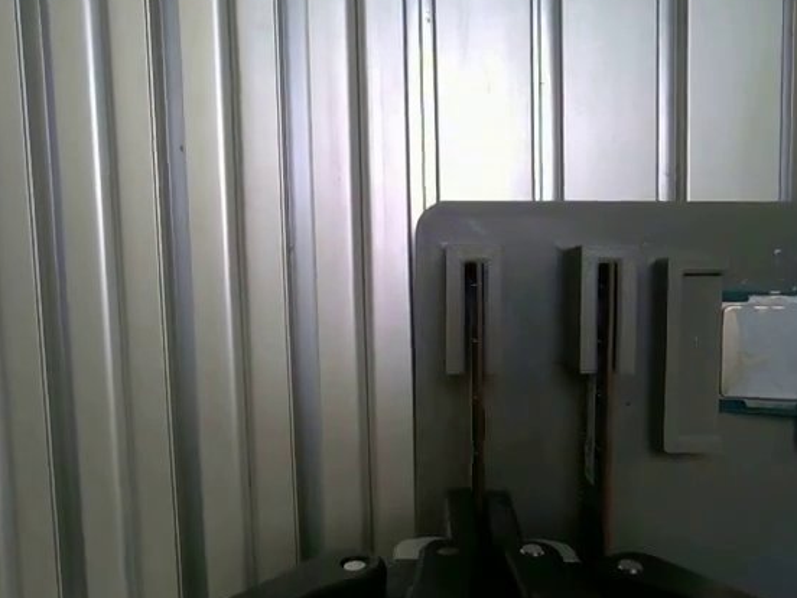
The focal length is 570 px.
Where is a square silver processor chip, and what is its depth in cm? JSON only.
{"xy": [780, 338], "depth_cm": 16.5}
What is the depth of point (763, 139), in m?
0.177
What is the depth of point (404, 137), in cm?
17.7
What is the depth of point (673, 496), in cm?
17.7
